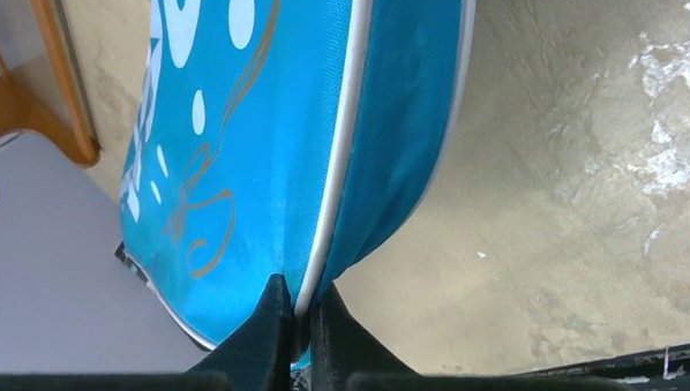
Given pixel (81, 165) and pixel (665, 261), return the one closer to the camera.
Answer: That would be pixel (665, 261).
Less than 5 inches from the camera: is that where pixel (594, 12) is?
Answer: Nope.
please estimate depth for pixel (426, 13)
Answer: 4.4 inches.
I want to know how far pixel (570, 365) is from the camera.
Answer: It's roughly 13.2 inches from the lens.
need distance pixel (594, 12) to pixel (570, 365)
Answer: approx 9.3 inches
Is it pixel (676, 75) or pixel (87, 112) that's farther from the camera?
Answer: Pixel (87, 112), by depth.
How far is pixel (87, 112) to pixel (426, 13)?
Answer: ~23.7 inches
